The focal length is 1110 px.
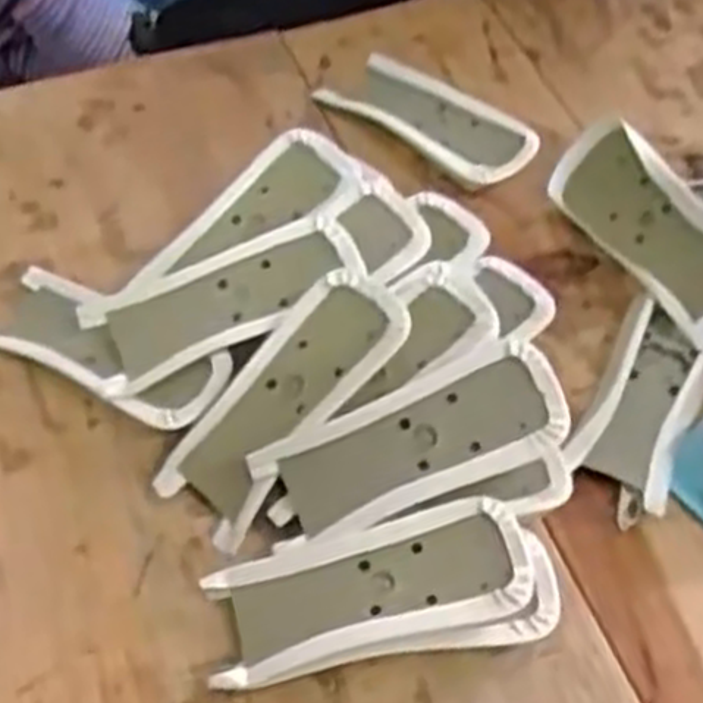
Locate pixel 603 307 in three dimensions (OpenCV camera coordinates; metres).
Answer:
(0.116, -0.020, 0.516)

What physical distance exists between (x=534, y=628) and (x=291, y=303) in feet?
0.546

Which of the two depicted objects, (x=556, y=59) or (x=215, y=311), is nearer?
(x=215, y=311)

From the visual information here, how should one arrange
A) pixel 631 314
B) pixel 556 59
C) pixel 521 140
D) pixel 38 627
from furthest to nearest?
pixel 556 59, pixel 521 140, pixel 631 314, pixel 38 627

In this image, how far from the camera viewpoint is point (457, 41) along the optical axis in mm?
623

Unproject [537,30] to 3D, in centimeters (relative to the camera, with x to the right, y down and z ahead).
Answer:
(10.5, -18.1, 63.8)

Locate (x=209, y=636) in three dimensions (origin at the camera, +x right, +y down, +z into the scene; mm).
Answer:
(-53, 105, 407)

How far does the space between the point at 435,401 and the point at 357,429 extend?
0.103 ft

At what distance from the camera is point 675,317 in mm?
485

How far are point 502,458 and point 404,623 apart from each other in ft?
0.234

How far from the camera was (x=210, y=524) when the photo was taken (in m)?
0.435

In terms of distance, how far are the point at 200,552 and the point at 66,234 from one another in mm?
185

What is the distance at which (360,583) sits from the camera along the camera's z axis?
1.320 feet

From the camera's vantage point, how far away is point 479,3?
2.127ft

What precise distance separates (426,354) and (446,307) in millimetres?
26

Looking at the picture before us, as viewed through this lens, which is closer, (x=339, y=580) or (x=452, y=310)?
(x=339, y=580)

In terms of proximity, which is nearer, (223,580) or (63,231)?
(223,580)

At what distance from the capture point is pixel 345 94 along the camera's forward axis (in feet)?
1.994

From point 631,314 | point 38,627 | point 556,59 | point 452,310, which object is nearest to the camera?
point 38,627

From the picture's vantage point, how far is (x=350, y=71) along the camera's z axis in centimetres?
61.5

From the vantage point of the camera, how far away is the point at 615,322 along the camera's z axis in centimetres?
51.1

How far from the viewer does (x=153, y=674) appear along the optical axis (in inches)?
15.66

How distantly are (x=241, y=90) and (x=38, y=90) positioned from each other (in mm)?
106
